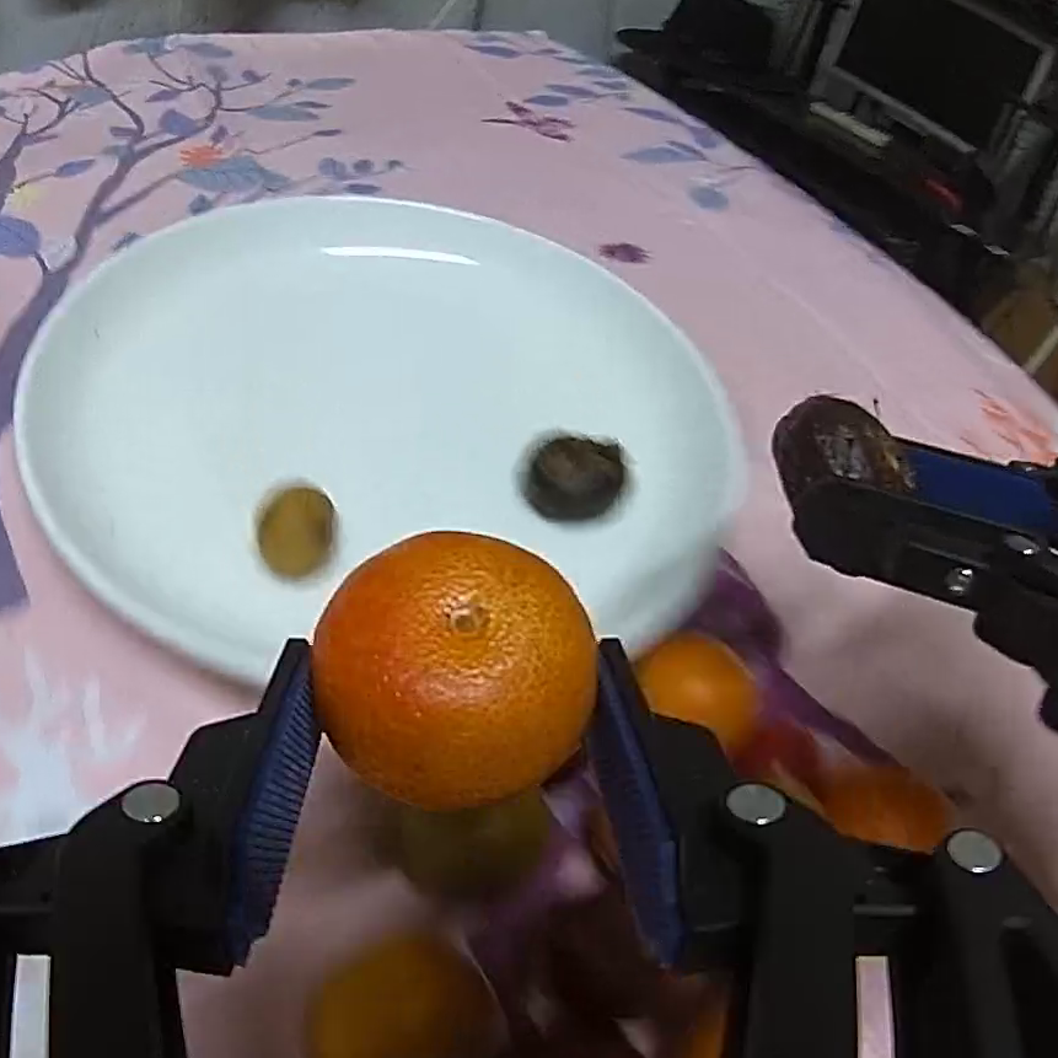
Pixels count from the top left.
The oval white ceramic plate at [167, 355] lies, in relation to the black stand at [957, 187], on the left side of it in the image.
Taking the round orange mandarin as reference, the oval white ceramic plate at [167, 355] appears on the left side in the photo.
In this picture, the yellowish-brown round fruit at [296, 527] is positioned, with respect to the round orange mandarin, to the left.
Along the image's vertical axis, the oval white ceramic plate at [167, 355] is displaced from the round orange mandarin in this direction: up.
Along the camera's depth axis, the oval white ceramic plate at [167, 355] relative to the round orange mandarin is farther.
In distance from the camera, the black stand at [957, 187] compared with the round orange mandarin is farther.
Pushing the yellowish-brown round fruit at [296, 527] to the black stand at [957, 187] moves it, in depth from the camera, farther
